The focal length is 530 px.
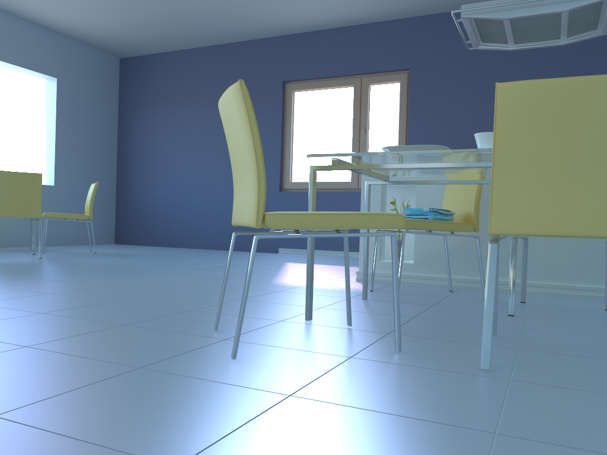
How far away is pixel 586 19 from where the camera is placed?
10.0 ft

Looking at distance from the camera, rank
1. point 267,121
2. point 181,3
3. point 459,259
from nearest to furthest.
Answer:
point 459,259
point 181,3
point 267,121

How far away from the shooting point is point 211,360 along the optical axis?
4.26 feet

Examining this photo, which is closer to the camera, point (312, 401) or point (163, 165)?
point (312, 401)

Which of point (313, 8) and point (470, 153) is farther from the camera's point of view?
point (313, 8)

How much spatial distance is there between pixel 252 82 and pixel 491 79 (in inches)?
105

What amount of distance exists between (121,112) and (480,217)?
5536mm

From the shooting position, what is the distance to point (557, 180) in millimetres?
1241

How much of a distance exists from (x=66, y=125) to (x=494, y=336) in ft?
19.7

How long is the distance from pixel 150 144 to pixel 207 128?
913 millimetres

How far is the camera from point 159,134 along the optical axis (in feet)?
22.2

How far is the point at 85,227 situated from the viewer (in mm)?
6633

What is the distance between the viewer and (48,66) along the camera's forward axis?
20.0 ft

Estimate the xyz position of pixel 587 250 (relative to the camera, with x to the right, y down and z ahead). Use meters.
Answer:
(1.49, 0.12, 2.76)

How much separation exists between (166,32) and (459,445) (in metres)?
6.08

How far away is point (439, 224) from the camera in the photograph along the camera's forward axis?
96.7 inches

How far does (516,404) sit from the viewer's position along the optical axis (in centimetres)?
104

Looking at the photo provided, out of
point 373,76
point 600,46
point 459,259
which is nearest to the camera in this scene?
point 459,259

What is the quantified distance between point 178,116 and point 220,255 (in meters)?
2.19

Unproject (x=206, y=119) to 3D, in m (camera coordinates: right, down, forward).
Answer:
(-1.19, -1.32, 6.46)

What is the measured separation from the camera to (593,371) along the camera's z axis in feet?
4.27

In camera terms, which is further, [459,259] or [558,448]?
[459,259]

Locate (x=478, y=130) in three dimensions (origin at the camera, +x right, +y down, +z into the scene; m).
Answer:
(1.70, -0.95, 5.10)
